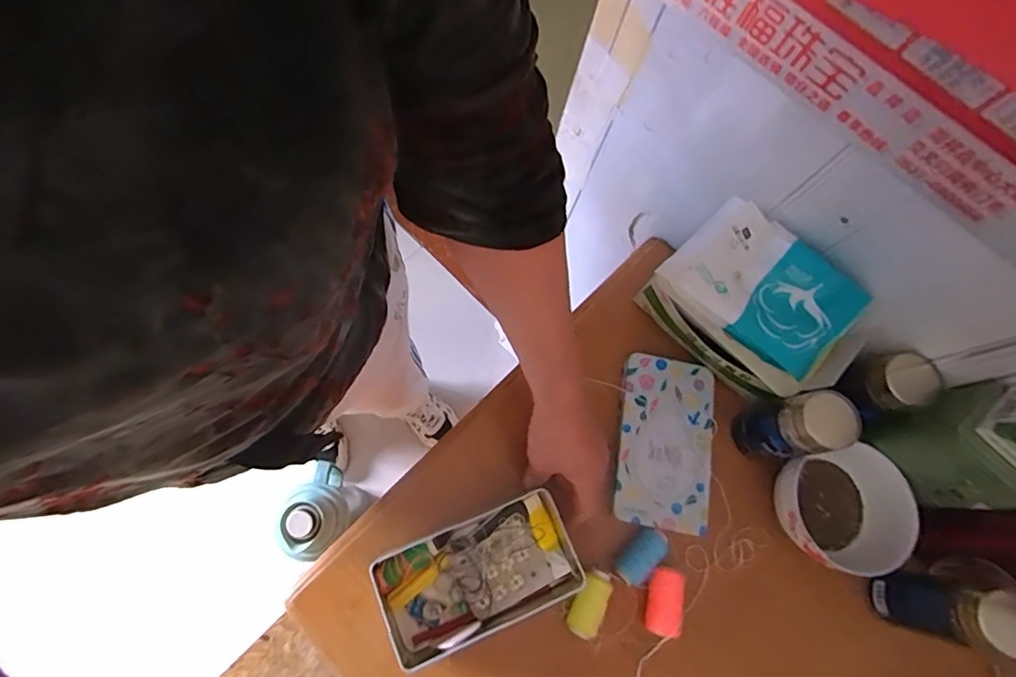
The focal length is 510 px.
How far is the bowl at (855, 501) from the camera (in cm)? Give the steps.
Opposite edges: (773, 506), (918, 506)
Physical size ~ 13.2 cm
Size in pixels = 918 - 773 = 145 px
Depth = focal length * physical size / size in pixels = 510 * 13.2 / 145 = 46.4 cm
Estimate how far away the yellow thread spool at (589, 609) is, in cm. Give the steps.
Opposite edges: (603, 571), (577, 636)
Physical size ~ 6.1 cm
Size in pixels = sqrt((603 - 577)**2 + (636 - 571)**2) = 70 px
Depth = focal length * physical size / size in pixels = 510 * 6.1 / 70 = 44.4 cm
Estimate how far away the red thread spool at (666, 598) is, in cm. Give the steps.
Opposite edges: (669, 567), (660, 638)
Physical size ~ 6.2 cm
Size in pixels = sqrt((669 - 660)**2 + (638 - 567)**2) = 72 px
Depth = focal length * physical size / size in pixels = 510 * 6.2 / 72 = 43.9 cm
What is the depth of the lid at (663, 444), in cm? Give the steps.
Opposite edges: (675, 359), (661, 530)
Physical size ~ 16.5 cm
Size in pixels = sqrt((675 - 661)**2 + (530 - 359)**2) = 172 px
Depth = focal length * physical size / size in pixels = 510 * 16.5 / 172 = 48.9 cm
